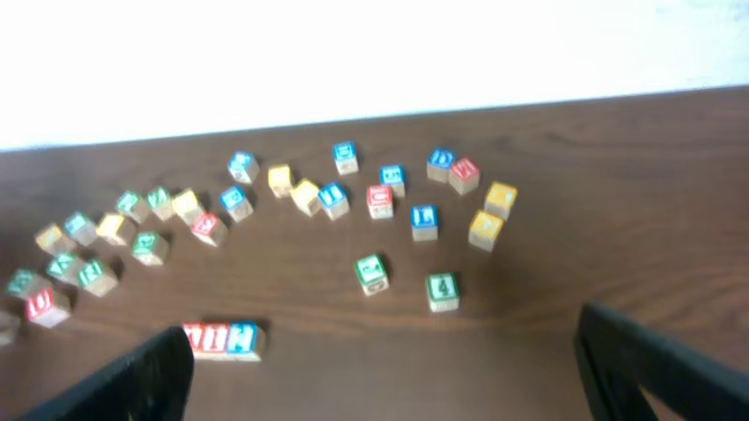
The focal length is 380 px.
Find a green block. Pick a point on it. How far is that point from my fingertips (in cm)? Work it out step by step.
Where the fingertips would meet: at (370, 348), depth: about 9.5 cm
Green block: at (370, 268), depth: about 43.1 cm
Ahead = object depth - fingertip depth = 43.1 - 9.5 = 33.6 cm
Right of the fingertips: about 0.0 cm
Down from the fingertips: about 3.3 cm
Distance = sqrt(ahead^2 + right^2 + down^2) = sqrt(33.6^2 + 0.0^2 + 3.3^2) = 33.8 cm
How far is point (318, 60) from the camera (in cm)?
53.4
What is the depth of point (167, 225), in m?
0.549
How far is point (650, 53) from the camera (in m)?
0.518
